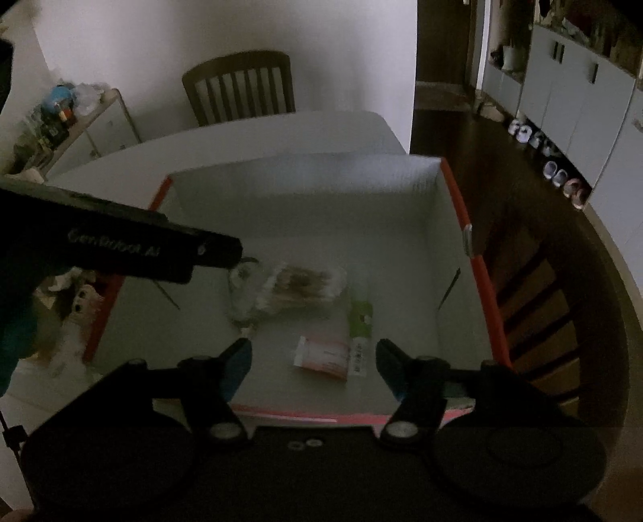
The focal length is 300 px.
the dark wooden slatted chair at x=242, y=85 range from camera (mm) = 1018
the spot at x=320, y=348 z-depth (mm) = 246
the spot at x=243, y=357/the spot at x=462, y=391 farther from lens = spot at x=243, y=357
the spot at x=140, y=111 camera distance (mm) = 1048
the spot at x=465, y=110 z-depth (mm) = 2029
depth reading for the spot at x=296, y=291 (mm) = 276
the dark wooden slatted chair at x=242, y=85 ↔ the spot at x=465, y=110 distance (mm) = 1966
